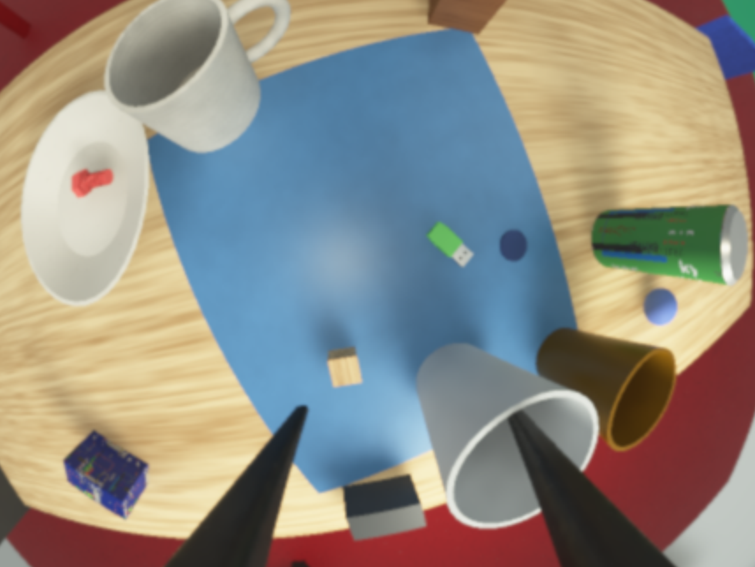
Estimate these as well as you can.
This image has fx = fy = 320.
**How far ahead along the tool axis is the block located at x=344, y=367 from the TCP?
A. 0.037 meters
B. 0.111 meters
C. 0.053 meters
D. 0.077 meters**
C

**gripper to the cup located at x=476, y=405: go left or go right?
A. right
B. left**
A

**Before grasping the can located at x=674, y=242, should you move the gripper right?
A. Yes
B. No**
A

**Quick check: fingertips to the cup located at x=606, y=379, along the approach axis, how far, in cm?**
1.6 centimeters

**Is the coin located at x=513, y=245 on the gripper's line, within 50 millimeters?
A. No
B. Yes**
A

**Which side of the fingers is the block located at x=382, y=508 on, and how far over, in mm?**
left by 19 millimeters

